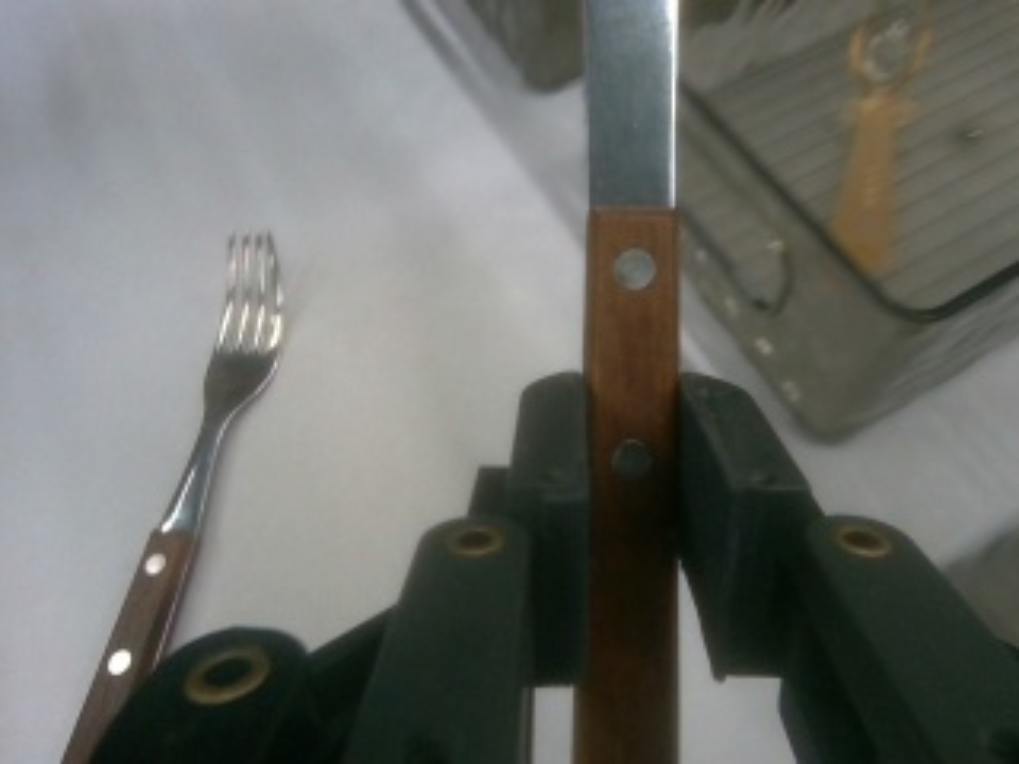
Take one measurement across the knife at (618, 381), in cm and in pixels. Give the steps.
True size ≈ 1.1 cm
Edge pixels: (586, 381), (676, 382)
Size in the image = sqrt((676 - 586)^2 + (382 - 381)^2) = 90 px
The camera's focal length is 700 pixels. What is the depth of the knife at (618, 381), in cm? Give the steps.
Distance from the camera = focal length * true size / size in the image = 700 * 1.1 / 90 = 8.6 cm
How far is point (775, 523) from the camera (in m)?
0.070
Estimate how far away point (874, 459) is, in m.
0.212
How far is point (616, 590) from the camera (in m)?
0.086
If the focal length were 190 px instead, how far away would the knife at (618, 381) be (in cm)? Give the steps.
Distance from the camera = focal length * true size / size in the image = 190 * 1.1 / 90 = 2.3 cm
